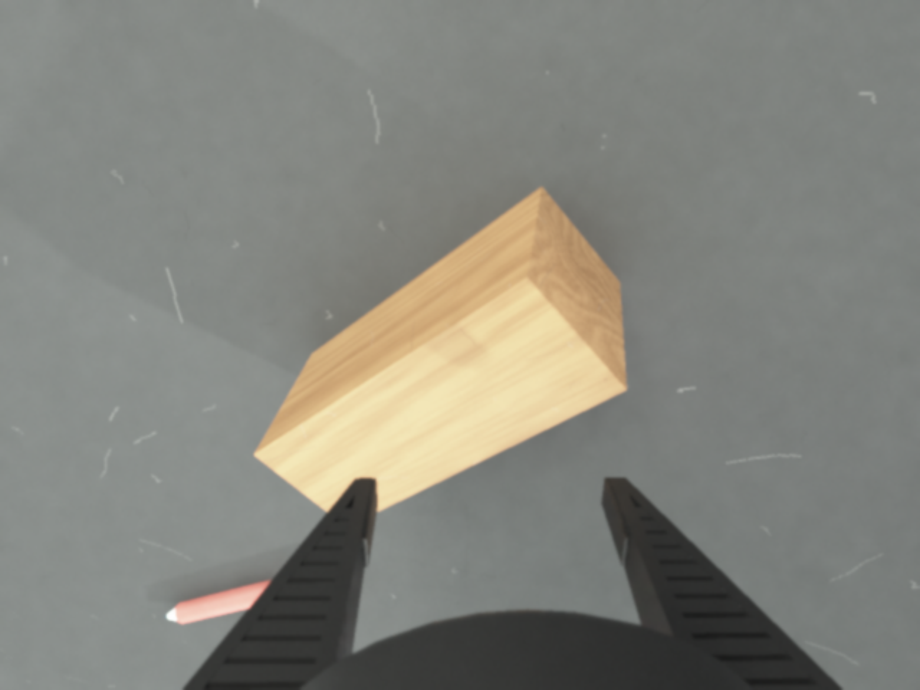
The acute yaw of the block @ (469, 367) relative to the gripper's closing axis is 42°.
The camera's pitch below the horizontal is 52°.
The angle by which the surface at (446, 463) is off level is 0°.
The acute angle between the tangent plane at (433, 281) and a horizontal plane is 90°.
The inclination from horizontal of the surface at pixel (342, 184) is 0°.
